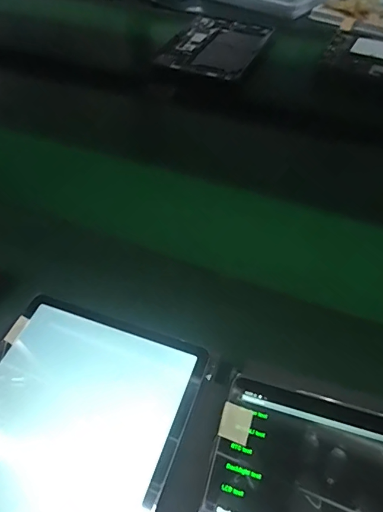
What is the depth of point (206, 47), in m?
0.741
